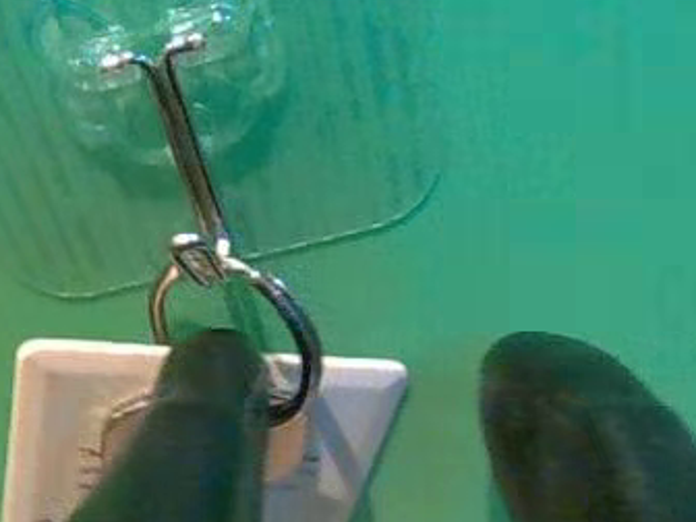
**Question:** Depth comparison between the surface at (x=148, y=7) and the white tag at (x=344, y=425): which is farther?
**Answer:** The white tag at (x=344, y=425).

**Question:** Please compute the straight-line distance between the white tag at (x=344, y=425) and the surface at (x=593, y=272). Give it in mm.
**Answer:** Around 42 mm.

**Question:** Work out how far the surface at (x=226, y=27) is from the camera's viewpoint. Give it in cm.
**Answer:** Around 9.9 cm.

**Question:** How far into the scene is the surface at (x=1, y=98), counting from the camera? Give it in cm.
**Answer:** Around 10.0 cm.

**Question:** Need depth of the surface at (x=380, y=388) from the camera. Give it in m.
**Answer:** Around 0.121 m.

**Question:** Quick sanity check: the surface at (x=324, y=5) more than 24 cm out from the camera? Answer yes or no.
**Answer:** No.

